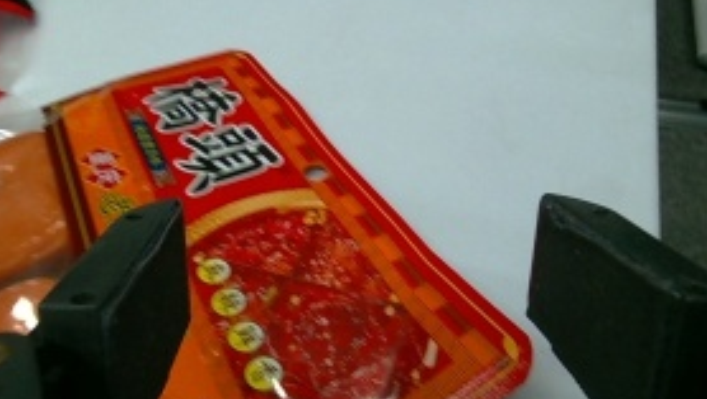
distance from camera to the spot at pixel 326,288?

From the lens, the spot at pixel 326,288 is about 145 mm away.

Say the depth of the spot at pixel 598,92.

The depth of the spot at pixel 598,92 is 206 mm.

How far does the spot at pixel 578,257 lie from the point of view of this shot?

The camera sees the spot at pixel 578,257 at a depth of 86 mm.

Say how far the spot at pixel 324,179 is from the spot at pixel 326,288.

The real-world distance between the spot at pixel 324,179 and the spot at pixel 326,288 is approximately 43 mm.

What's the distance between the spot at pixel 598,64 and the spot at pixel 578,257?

The spot at pixel 598,64 and the spot at pixel 578,257 sit about 156 mm from each other.

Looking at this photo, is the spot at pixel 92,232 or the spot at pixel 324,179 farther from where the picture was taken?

Between the spot at pixel 324,179 and the spot at pixel 92,232, the one that lies farther from the camera is the spot at pixel 324,179.

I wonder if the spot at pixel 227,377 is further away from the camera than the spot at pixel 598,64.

No

